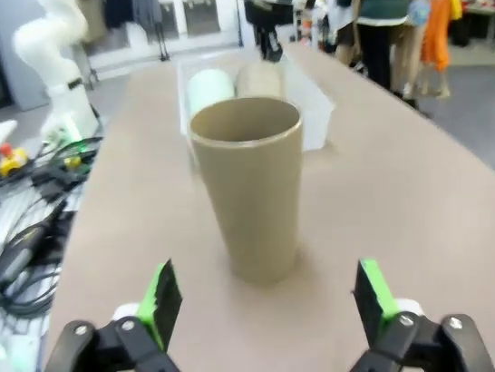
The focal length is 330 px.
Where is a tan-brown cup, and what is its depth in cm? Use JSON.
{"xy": [244, 188], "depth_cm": 22.8}
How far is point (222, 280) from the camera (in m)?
0.307
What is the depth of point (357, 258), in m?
0.317
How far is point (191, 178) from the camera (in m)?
0.456
